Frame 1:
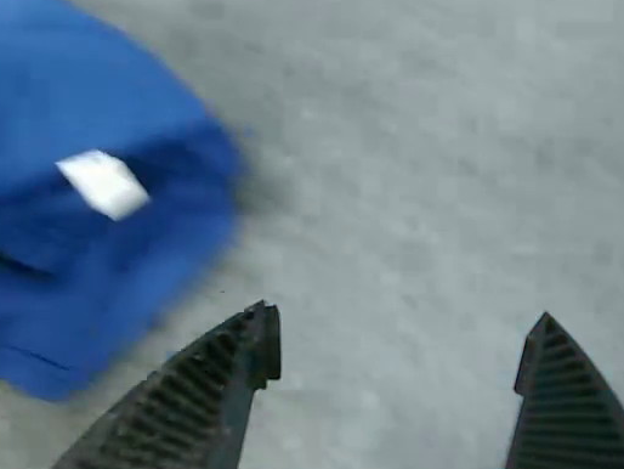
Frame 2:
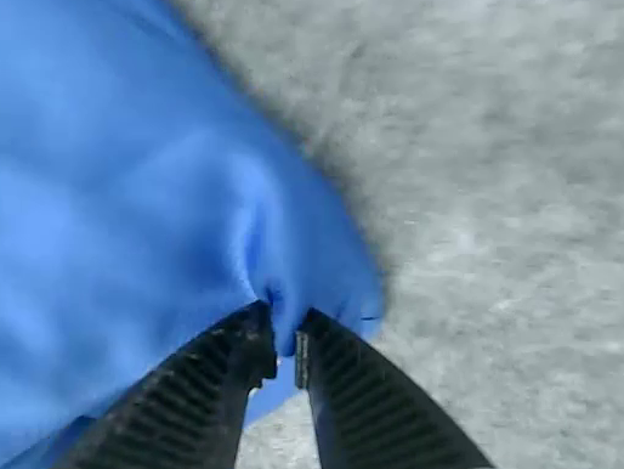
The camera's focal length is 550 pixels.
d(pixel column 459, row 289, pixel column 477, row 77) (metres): 0.06
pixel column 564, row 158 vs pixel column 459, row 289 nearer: pixel column 564, row 158
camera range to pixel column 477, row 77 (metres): 0.13
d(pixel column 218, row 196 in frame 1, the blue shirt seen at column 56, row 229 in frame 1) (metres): 0.07
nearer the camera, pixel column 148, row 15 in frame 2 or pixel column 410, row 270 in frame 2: pixel column 148, row 15 in frame 2
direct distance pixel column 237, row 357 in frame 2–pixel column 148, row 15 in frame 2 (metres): 0.08
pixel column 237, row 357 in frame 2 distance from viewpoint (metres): 0.11
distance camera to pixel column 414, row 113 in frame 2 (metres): 0.14
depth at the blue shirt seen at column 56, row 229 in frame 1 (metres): 0.24
